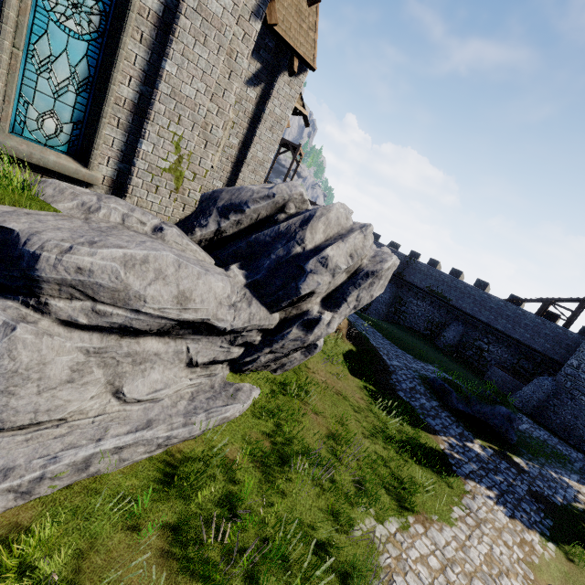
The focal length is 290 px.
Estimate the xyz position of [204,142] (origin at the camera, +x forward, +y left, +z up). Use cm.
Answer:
(657, 198, 338)

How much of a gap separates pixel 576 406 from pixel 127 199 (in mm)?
28738

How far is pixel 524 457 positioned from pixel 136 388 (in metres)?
17.6

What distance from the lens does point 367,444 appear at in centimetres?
945

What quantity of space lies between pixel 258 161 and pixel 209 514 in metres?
10.0

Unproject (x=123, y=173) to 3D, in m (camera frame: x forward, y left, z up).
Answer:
(6.03, 3.48, 2.46)

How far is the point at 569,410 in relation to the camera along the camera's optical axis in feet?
66.8

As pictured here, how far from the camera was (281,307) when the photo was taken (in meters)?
6.98

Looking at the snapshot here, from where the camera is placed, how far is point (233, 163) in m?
10.1

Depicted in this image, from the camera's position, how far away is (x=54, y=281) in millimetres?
3869

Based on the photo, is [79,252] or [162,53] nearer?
[79,252]

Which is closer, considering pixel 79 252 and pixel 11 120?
pixel 79 252

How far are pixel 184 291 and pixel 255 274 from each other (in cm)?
229

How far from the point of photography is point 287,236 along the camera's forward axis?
7250mm

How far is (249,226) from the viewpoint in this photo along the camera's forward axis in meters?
7.64

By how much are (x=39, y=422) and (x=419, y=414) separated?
529 inches

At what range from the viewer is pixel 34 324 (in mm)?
3865

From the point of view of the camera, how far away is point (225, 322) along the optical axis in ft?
18.9

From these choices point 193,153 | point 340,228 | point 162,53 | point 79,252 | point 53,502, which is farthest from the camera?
point 340,228

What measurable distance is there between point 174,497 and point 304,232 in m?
6.01

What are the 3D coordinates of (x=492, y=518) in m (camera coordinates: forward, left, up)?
(9.02, -6.16, -6.98)

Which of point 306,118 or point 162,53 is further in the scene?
point 306,118

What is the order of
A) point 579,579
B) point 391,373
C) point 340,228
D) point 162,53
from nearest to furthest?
point 162,53 → point 340,228 → point 579,579 → point 391,373
